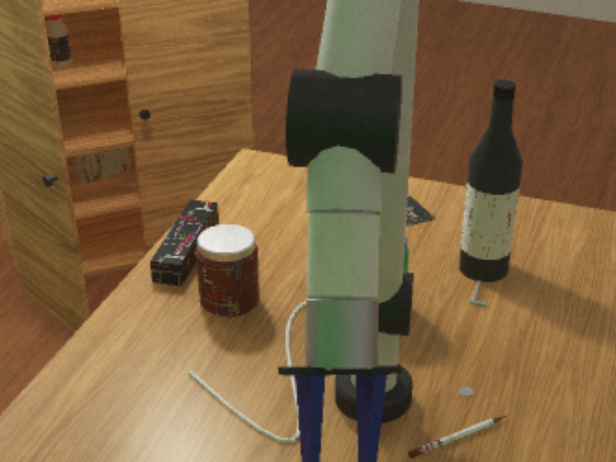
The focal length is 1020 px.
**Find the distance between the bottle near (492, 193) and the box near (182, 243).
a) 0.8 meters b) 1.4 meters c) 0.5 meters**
c

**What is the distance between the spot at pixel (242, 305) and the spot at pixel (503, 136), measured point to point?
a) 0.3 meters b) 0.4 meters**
b

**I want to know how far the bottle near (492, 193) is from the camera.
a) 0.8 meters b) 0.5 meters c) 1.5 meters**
c

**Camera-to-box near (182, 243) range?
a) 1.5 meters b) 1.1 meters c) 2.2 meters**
a

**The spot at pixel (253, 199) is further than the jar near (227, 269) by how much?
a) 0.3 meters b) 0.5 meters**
a

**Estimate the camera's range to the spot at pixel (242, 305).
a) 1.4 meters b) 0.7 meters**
a

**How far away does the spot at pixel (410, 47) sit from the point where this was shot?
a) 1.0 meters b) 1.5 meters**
a

